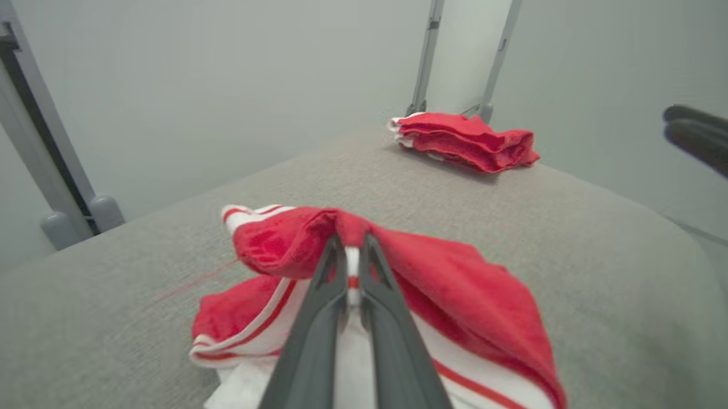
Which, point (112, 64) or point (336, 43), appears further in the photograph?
point (336, 43)

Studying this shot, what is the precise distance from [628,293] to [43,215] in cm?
78.8

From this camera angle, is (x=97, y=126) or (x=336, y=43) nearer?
(x=97, y=126)

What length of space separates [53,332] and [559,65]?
101.5 centimetres

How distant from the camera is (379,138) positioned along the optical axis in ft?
1.751

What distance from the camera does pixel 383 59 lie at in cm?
89.8

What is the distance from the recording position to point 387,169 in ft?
1.395

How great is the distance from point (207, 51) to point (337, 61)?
0.326 m

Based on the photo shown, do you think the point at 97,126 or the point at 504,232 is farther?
the point at 97,126

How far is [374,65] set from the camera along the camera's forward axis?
0.882 meters

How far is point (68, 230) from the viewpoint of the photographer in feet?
1.555

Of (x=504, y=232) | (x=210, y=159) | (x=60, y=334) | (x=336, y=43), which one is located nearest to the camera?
(x=60, y=334)

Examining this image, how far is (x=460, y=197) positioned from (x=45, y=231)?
639 mm

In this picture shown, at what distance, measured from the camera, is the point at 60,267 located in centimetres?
21.3

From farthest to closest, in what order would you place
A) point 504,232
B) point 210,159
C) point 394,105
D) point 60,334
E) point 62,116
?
1. point 394,105
2. point 210,159
3. point 62,116
4. point 504,232
5. point 60,334

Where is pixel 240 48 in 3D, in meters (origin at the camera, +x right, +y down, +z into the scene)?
(-0.237, -0.303, 0.587)

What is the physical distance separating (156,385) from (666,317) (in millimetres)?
403

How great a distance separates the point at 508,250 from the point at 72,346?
0.345 m

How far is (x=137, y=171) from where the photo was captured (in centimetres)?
53.3

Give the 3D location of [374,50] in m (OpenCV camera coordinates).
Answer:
(0.030, -0.427, 0.853)

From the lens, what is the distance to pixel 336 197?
13.30 inches

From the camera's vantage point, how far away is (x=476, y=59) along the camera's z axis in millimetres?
1051

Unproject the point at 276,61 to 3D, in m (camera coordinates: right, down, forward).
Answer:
(-0.186, -0.307, 0.654)
